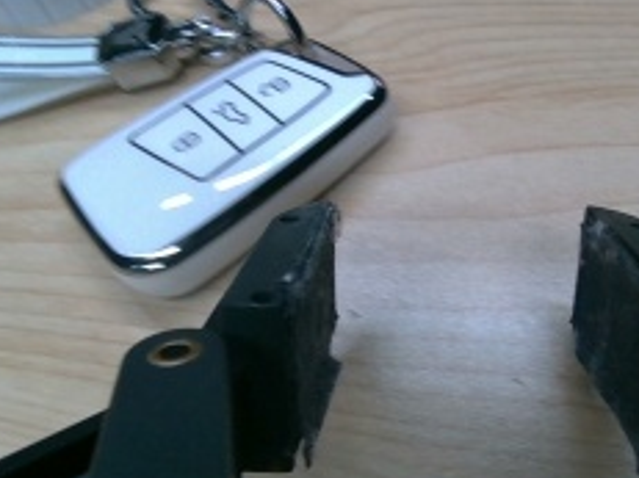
<question>For my depth test, please say which of the surface at 582,388 and the surface at 4,327 is the farther object.</question>
<answer>The surface at 4,327.</answer>
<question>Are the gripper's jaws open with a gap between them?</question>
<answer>Yes, there is an empty gap between the two jaws.</answer>
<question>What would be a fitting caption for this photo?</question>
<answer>A white car key fob with shiny trim lies on a table beside an open black gripper.</answer>
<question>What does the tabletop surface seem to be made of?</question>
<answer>Light wood or wood-look laminate</answer>
